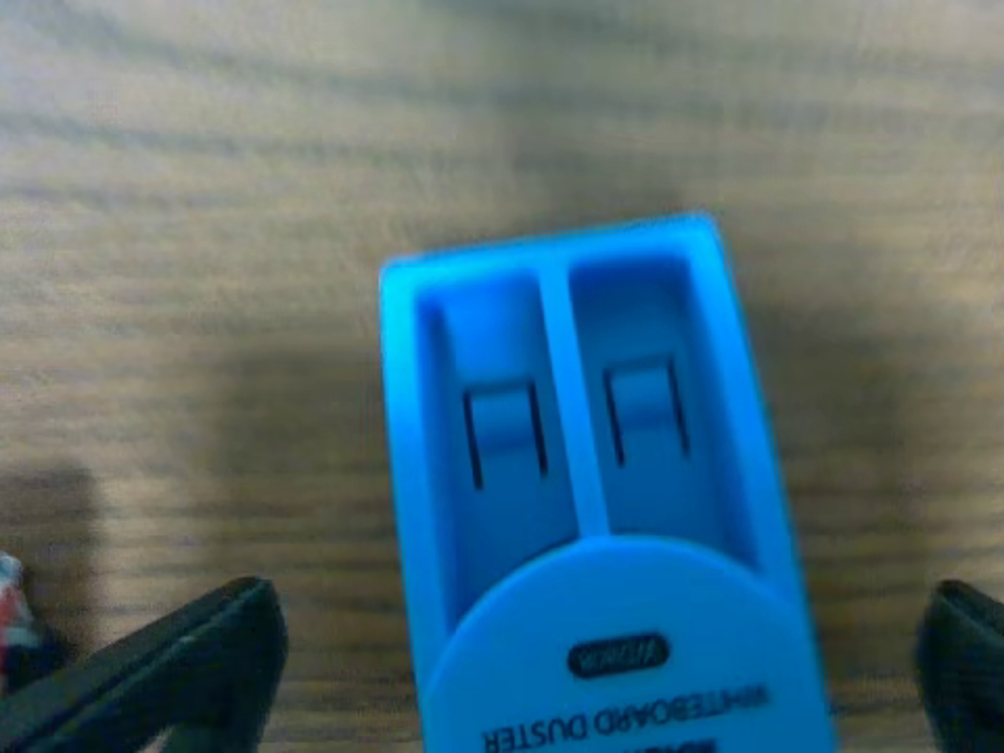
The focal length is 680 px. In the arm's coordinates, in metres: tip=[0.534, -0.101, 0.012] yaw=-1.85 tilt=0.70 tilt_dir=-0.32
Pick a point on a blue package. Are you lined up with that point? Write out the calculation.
Blue package: at (611, 628)
Going straight down, the gripper lands at: (588, 617)
Error right in the image ≈ 0.002 m
Error up in the image ≈ 0.001 m
Image right, in the arm's axes = (cos(yaw), sin(yaw)) = (cos(-1.85), sin(-1.85)) = (-0.276, -0.961)
Image up, in the arm's axes = (-sin(yaw), cos(yaw)) = (0.961, -0.276)
Move = error right × image right + error up × image up = 0.002 × (-0.276, -0.961) + 0.001 × (0.961, -0.276) = (0.000, -0.002) m
Goal = tip + move = (0.534, -0.101) + (0.000, -0.002) = (0.534, -0.103) m
Length of the move = √(0.000² + (-0.002)²) = 0.002 m
Lined up (within 0.02 m)? 0.002 < 0.02, so yes
